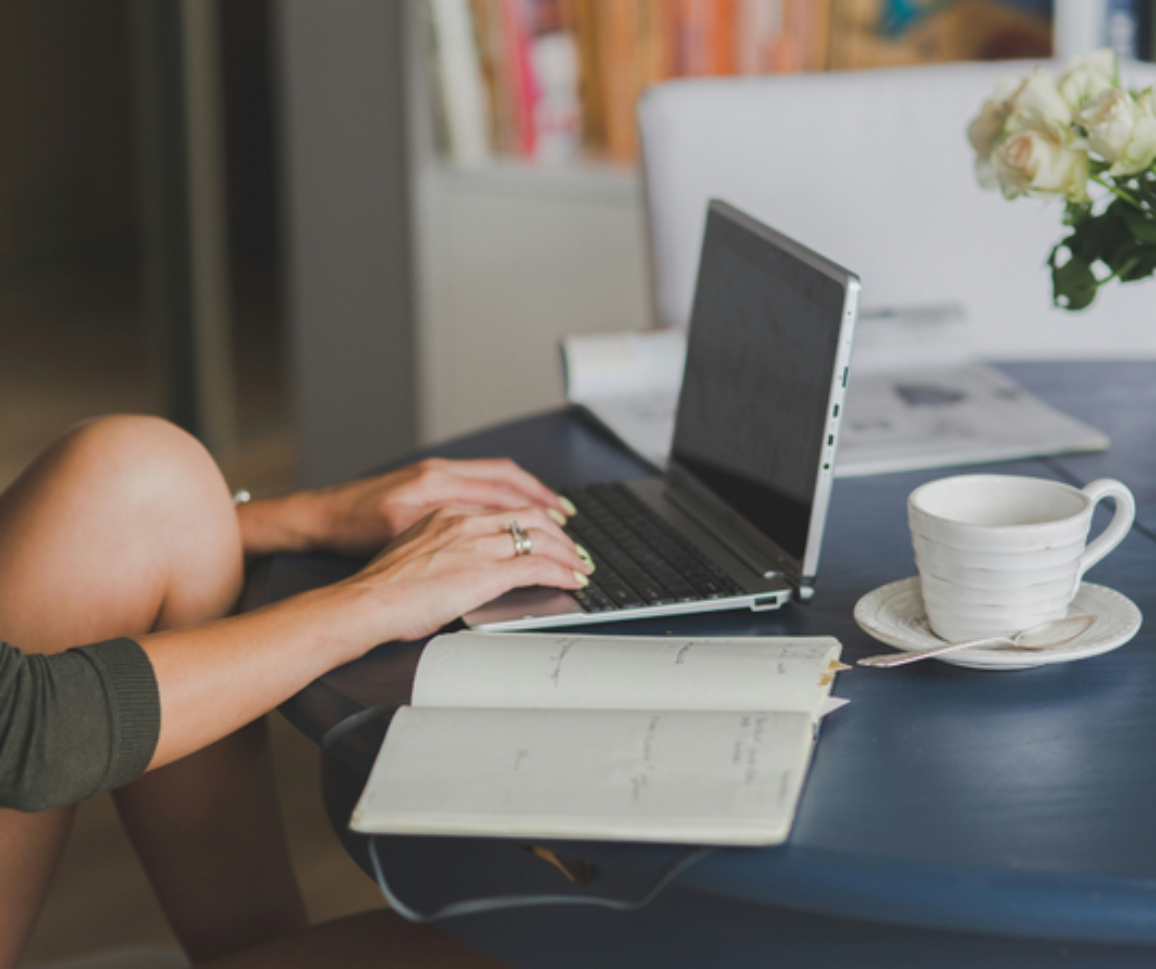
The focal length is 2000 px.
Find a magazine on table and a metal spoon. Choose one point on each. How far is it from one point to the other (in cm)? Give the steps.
Magazine on table: at (883, 395), depth ≈ 148.3 cm
Metal spoon: at (998, 642), depth ≈ 99.7 cm
Gap in the image plane ≈ 14.6 cm
Depth gap = 148.3 − 99.7 = 48.6 cm
Distance = √(gap in the image plane² + depth gap²) = √(14.6² + 48.6²) = 50.7 cm
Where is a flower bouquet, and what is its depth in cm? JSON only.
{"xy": [1079, 168], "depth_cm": 117.0}
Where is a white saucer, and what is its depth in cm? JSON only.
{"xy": [916, 634], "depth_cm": 101.9}
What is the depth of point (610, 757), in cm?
89.7
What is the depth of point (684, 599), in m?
1.078
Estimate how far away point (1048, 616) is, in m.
1.005
